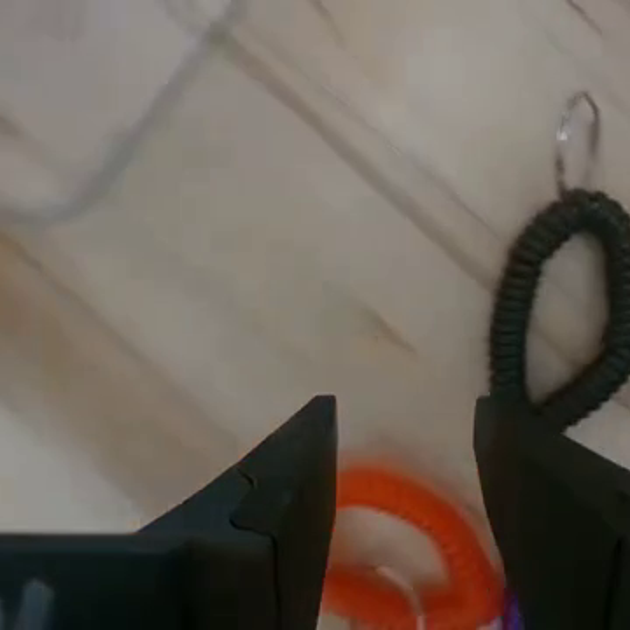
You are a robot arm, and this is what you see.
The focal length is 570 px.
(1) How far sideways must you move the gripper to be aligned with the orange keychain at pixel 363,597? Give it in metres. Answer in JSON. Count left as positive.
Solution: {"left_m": 0.008}
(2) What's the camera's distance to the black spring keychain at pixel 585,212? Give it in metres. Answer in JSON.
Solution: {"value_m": 0.134}
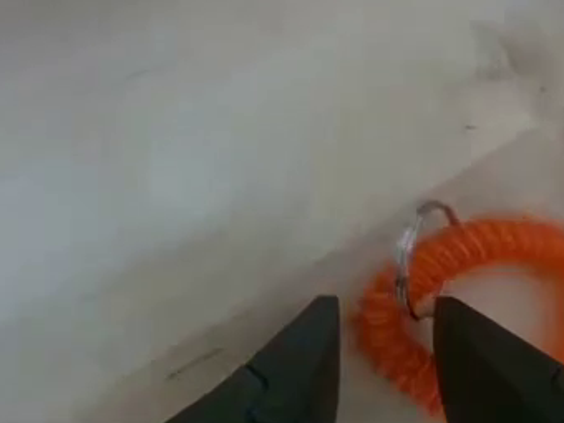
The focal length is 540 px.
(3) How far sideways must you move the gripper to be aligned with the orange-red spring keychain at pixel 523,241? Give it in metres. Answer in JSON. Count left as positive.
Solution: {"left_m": -0.030}
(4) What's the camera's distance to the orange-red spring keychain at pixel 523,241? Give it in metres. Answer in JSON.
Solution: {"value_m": 0.117}
